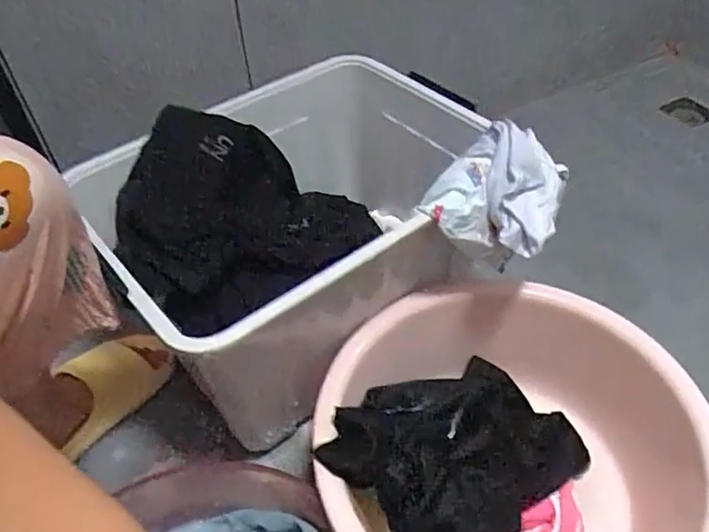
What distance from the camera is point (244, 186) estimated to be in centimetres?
76.7

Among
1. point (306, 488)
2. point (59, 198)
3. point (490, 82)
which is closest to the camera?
point (59, 198)

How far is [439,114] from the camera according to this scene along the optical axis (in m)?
0.76

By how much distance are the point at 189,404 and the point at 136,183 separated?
0.926 ft

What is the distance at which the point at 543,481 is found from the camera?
62.5cm

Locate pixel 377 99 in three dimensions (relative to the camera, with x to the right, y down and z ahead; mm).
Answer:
(33, -229, 825)

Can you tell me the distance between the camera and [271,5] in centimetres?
87.6

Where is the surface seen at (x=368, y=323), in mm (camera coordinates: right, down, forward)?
(17, 67, 691)

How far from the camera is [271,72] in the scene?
1.04 m

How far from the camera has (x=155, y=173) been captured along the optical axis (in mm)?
728

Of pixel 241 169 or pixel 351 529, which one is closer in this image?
pixel 351 529

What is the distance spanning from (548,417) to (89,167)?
0.60 m

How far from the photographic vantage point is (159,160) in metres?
0.72

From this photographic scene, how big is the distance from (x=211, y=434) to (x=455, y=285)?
36.0 cm

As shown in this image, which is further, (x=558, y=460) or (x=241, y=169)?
(x=241, y=169)

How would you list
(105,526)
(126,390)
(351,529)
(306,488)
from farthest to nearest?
(126,390)
(306,488)
(351,529)
(105,526)

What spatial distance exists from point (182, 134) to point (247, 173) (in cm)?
9.0

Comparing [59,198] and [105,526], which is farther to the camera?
[59,198]

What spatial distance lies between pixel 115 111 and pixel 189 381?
338 mm

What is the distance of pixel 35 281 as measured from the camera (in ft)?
1.50

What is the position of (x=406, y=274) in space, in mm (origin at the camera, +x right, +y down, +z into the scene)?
(61, 9, 695)

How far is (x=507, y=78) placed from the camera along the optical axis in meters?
1.12
